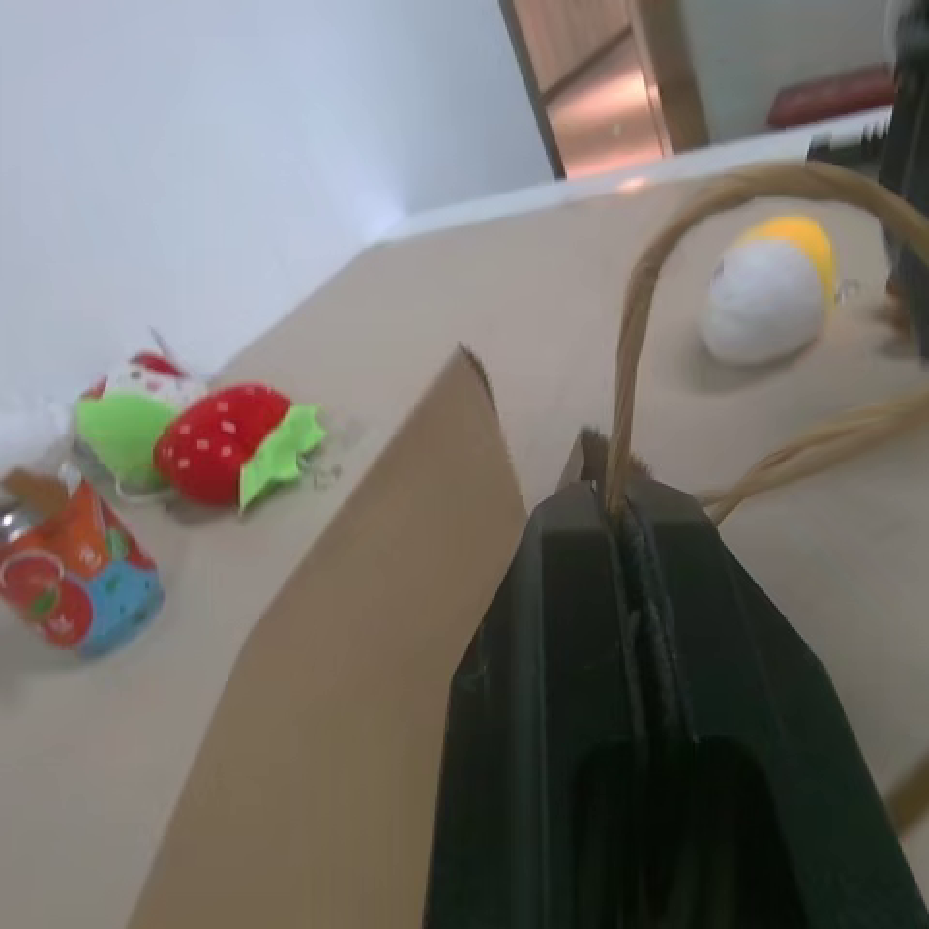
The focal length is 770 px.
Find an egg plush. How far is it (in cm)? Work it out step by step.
Pixel: (773, 285)
Edges: (768, 221), (768, 360)
Span in the image = 360 - 221 = 139 px
True span ~ 7.1 cm
Depth = focal length * true span / span in the image = 770 * 7.1 / 139 = 39.3 cm
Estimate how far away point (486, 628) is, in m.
0.07
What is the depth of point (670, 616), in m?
0.06
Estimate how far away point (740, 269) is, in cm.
36.6
